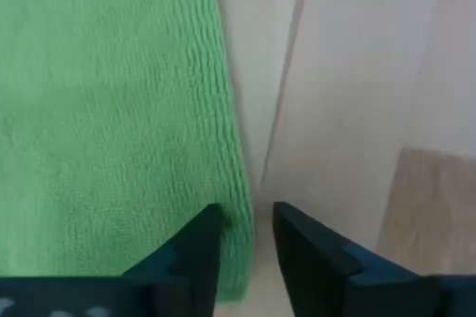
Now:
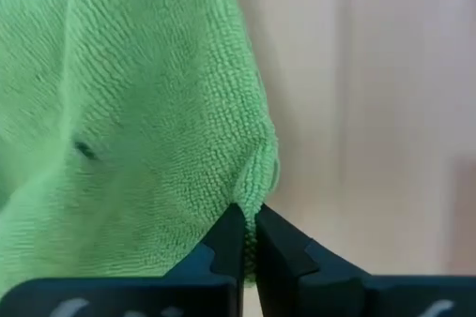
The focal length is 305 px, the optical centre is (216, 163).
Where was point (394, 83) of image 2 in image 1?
[350, 30]
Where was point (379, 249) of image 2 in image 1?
hidden
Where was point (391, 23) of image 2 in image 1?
out of view
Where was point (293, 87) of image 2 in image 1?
[238, 15]
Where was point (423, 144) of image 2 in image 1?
[369, 109]
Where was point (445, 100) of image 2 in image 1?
[401, 62]
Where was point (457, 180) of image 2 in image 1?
[399, 159]
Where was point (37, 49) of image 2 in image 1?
out of view
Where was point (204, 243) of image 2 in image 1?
on the gripper
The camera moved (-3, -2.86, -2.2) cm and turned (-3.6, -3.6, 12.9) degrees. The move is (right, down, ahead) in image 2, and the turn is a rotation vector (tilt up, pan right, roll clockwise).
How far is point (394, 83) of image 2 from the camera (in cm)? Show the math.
Match in image 1: (350, 30)
Lens distortion: small
With the camera's turn undone = (350, 30) rotated by (3.6, 3.6, -12.9) degrees = (341, -28)
Disparity in y = -28 − 83 = -111 px
Pixels from centre = -28 − 163 = -191 px
Depth = (focal length × move down − pixels from centre × move ahead) / disparity = (305 × (-2.86) − (-191) × (-2.2)) / (-111) = (-872.3 − 420.2) / (-111) = -1292.5 / (-111) = 11.6 cm
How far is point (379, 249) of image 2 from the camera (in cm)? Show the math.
Match in image 1: hidden, so can't triangulate
Estimated depth ≈ 13.1 cm
